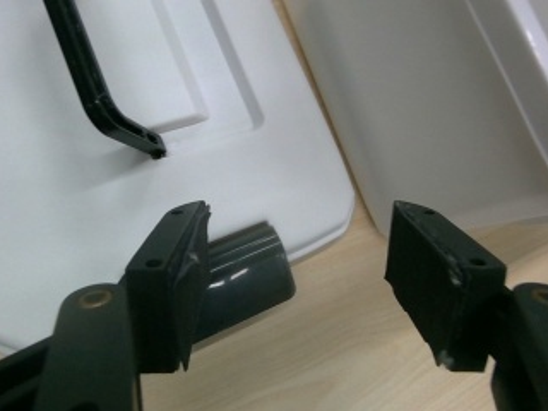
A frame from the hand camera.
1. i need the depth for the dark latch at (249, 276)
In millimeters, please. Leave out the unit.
160
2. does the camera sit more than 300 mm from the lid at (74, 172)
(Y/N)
N
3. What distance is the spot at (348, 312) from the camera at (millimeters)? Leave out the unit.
208
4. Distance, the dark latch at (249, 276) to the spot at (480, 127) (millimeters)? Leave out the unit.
106
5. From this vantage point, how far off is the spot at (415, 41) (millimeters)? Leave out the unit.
152
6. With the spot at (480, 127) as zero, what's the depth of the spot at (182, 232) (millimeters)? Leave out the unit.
-50
